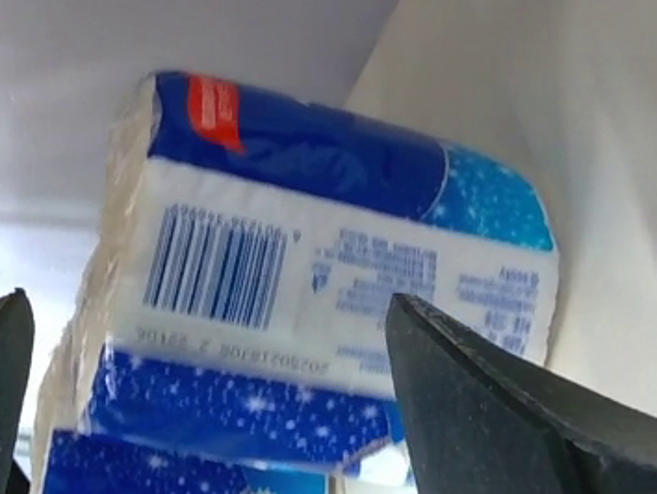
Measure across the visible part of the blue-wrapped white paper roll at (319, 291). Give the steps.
True span ≈ 9.1 cm
Endpoints: (281, 466), (357, 118)
Span in pixels = √((357 - 281)² + (466 - 118)²) = 356 px
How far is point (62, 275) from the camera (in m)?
0.59
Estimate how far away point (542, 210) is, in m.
0.19
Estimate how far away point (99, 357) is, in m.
0.16
